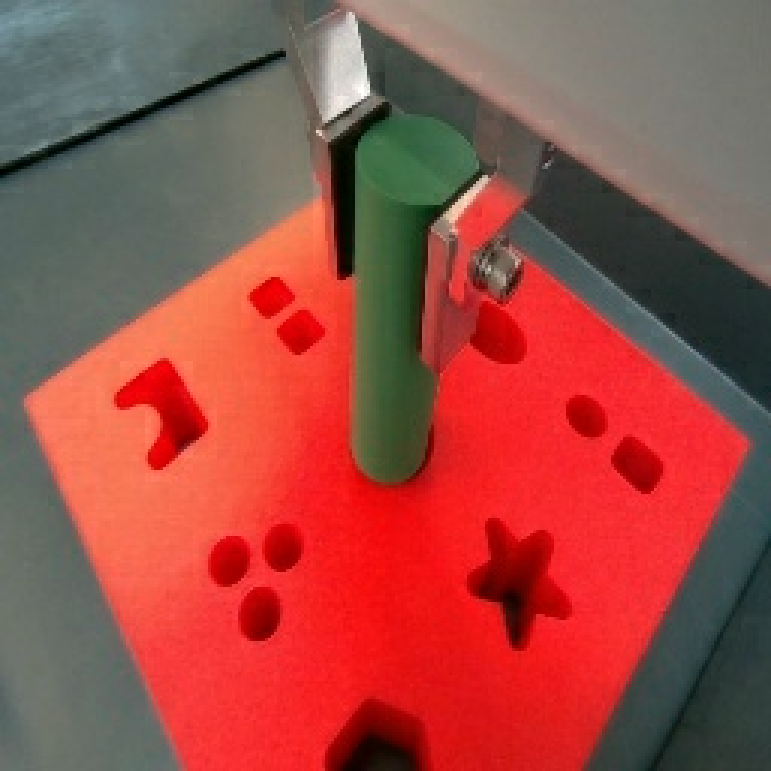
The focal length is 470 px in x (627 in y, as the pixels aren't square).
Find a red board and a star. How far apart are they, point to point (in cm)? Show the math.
Red board: pixel (278, 606), depth ≈ 17.1 cm
Star: pixel (516, 576), depth ≈ 20.2 cm
Difference in the image plane ≈ 9.6 cm
Depth difference = 20.2 − 17.1 = 3.1 cm
Distance = √(difference in the image plane² + depth difference²) = √(9.6² + 3.1²) = 10.1 cm
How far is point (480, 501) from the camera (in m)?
0.188
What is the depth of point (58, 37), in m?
0.384
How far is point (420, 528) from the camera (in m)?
0.182
